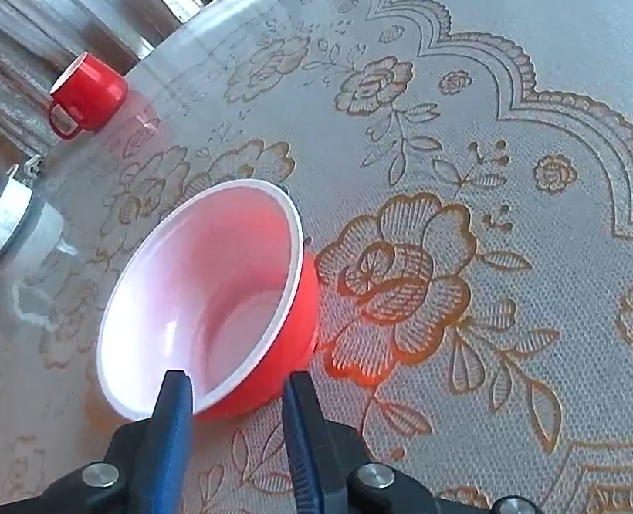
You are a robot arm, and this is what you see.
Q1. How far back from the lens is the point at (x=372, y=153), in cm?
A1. The depth is 26.2 cm.

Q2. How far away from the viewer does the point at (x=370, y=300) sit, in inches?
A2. It's about 8.3 in away.

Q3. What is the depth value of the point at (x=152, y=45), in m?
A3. Roughly 1.569 m from the viewpoint.

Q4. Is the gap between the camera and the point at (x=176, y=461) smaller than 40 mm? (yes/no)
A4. no

